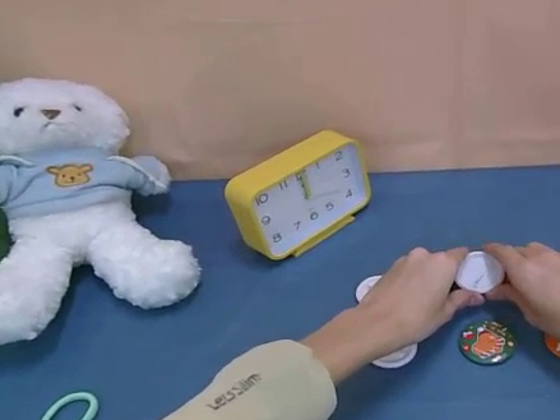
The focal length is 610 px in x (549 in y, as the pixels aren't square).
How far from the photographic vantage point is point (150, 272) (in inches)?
23.36

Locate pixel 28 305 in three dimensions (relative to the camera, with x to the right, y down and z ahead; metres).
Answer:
(-0.211, 0.091, 0.566)

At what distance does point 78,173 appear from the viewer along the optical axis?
0.665 m

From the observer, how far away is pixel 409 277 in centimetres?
47.4

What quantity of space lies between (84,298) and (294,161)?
26.4 cm

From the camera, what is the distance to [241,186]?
599 millimetres

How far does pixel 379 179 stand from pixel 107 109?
0.310 meters

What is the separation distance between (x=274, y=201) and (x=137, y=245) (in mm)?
137

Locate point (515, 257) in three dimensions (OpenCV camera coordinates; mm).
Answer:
(197, 44, 482)

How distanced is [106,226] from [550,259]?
43.5cm

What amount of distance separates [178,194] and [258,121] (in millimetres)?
159

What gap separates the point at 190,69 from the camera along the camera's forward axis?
2.221ft

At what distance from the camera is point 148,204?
781 mm

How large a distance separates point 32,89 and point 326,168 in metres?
0.309

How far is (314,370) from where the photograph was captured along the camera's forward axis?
38.4 centimetres

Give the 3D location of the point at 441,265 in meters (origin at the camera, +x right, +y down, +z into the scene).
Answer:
(0.131, 0.050, 0.479)

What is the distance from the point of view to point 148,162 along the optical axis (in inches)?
28.38

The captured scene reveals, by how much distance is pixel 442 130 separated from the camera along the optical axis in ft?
2.253
